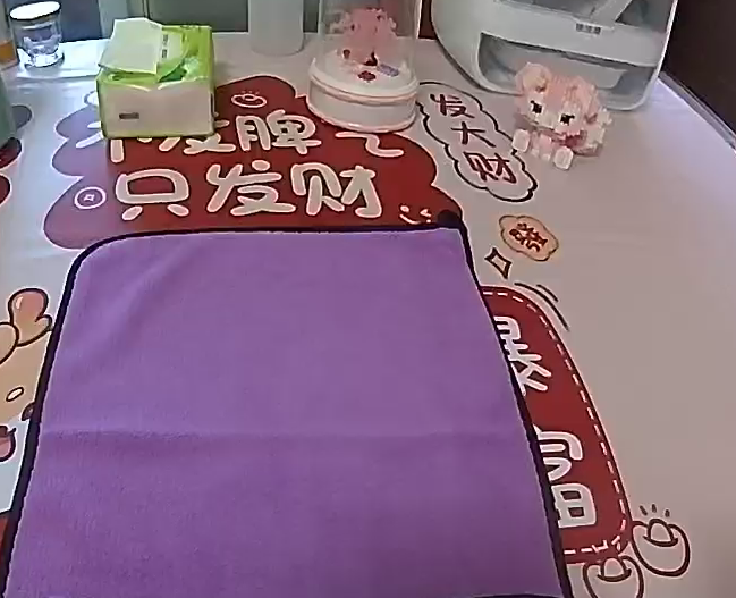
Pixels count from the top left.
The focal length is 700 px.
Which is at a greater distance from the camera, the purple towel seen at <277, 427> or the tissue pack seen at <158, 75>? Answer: the tissue pack
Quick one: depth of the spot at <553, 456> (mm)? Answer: approximately 401 millimeters
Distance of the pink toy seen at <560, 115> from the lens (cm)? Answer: approximately 63.5 centimeters
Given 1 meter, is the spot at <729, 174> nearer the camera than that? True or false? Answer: true
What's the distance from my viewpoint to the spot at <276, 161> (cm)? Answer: approximately 58.6 centimeters
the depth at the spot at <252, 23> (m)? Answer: approximately 0.744 meters
